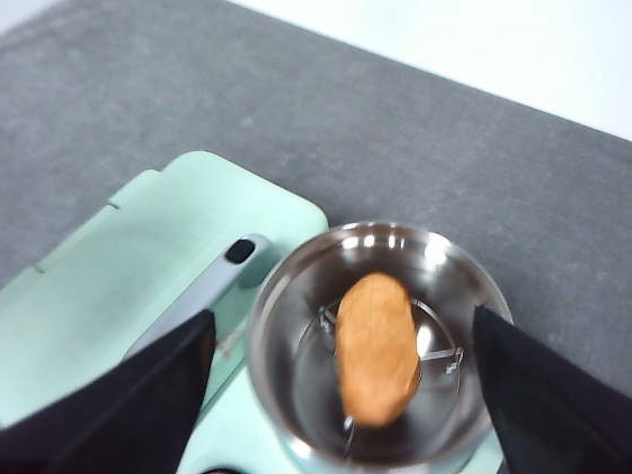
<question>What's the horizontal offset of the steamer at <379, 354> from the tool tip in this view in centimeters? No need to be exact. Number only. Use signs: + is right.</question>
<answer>2</answer>
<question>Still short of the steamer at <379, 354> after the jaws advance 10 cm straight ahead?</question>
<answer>yep</answer>
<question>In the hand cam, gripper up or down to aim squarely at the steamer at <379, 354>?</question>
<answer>down</answer>
